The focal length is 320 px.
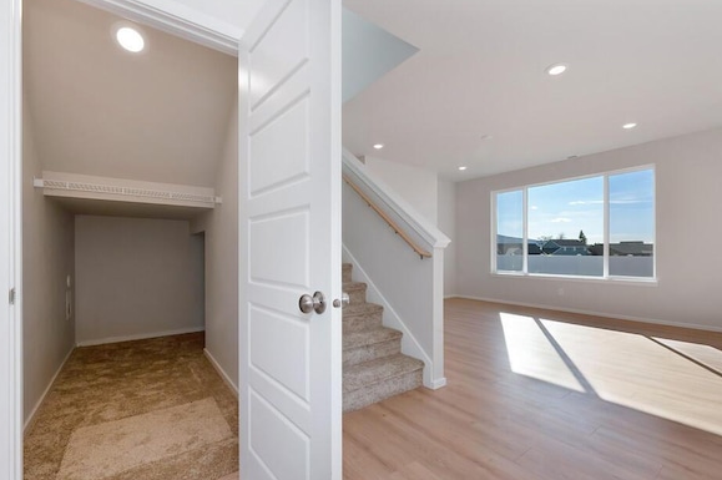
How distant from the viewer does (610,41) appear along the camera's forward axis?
2.44m

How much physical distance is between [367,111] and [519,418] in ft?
10.8

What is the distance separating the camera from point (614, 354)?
322 centimetres

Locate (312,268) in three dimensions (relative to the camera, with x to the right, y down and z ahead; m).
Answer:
(-0.16, 0.10, 1.07)

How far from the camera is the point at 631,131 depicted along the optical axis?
4285 mm

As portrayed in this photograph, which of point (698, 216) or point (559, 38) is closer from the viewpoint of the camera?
point (559, 38)

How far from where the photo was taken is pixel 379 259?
3.07 metres

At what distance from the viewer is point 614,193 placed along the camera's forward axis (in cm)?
513

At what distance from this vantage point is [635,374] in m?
2.71

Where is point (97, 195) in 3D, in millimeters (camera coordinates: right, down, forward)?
(-2346, -396, 2854)

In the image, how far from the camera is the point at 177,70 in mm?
2331

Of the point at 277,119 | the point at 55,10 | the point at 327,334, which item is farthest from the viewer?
the point at 55,10

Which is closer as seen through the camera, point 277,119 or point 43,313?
point 277,119

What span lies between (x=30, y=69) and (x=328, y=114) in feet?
7.47

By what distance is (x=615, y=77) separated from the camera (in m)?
2.95

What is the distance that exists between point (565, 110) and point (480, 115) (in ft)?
3.03

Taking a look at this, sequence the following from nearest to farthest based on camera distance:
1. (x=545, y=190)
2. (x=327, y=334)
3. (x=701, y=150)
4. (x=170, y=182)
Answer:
(x=327, y=334), (x=170, y=182), (x=701, y=150), (x=545, y=190)

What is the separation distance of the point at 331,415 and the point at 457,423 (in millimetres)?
1370

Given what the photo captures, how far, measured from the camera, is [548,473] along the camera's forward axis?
1546 millimetres

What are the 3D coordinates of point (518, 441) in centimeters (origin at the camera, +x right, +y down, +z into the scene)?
(91, 117, 180)

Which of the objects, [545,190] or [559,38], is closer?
[559,38]

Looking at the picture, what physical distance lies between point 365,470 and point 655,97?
4411 millimetres

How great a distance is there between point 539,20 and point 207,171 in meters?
2.99
